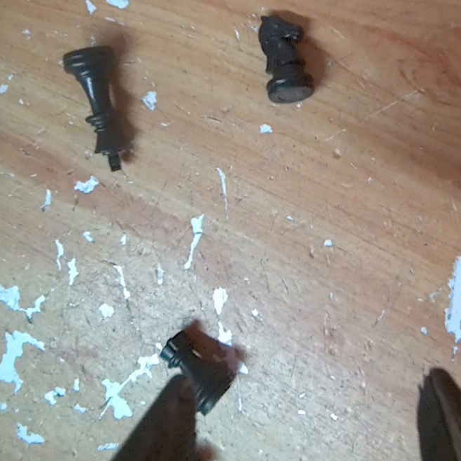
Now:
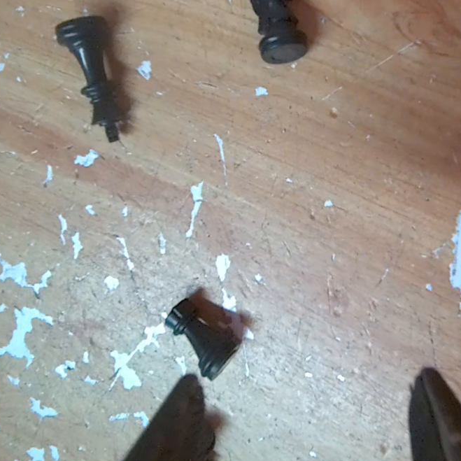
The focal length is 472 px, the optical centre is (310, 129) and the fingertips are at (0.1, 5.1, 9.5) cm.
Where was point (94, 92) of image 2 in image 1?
[99, 122]
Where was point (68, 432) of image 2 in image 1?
[54, 460]
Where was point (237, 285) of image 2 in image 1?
[233, 319]
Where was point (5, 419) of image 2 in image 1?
out of view
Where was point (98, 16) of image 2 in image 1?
[106, 46]
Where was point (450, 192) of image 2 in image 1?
[448, 238]
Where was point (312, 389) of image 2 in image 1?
[304, 427]
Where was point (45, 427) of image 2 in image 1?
[31, 454]
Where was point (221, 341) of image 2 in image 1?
[216, 376]
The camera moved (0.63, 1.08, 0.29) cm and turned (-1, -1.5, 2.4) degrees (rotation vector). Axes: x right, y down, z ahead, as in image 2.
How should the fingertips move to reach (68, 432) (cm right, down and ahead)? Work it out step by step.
Match in image 1: (54, 460)
Lens distortion: small
Corrected for the turn = (54, 460) rotated by (1, 1.5, -2.4) degrees = (86, 453)
Shift in y = 453 - 432 = 21 px
Pixels from centre = 453 - 129 = 324 px
Depth = (focal length * move down - pixels from centre * move ahead) / shift = (472 * 1.08 - 324 * 0.29) / 21 = (509.76 - 93.96) / 21 = 415.8 / 21 = 19.8 cm
Right of the camera ≈ -10.2 cm
Down from the camera ≈ 11.9 cm
From the fingertips = (right, down, depth) - fingertips = (-10.2, 11.9, 19.8) - (0.1, 5.1, 9.5) = (-10.3, 6.8, 10.3) cm
Between the fingers? no
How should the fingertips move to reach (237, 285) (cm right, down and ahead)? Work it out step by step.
Match in image 1: (233, 319)
Lens distortion: small, but non-square pixels can throw off triangulation
Estimated depth ≈ 18.7 cm
Right of the camera ≈ -2.9 cm
Down from the camera ≈ 5.7 cm
From the fingertips = (right, down, depth) - fingertips = (-2.9, 5.7, 18.7) - (0.1, 5.1, 9.5) = (-3.0, 0.6, 9.2) cm
Between the fingers? no
